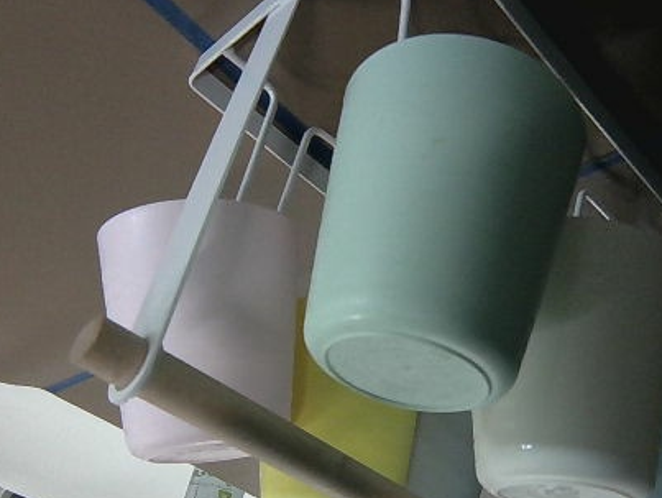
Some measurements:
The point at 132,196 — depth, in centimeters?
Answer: It's 42.5 cm away.
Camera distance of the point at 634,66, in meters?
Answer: About 0.294 m.
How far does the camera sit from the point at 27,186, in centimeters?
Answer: 43.9 cm.
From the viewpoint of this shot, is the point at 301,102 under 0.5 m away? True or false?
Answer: true
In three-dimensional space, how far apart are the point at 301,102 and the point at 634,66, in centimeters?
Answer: Estimated: 14.2 cm.
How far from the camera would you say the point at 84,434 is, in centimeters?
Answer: Close to 102.7 cm.
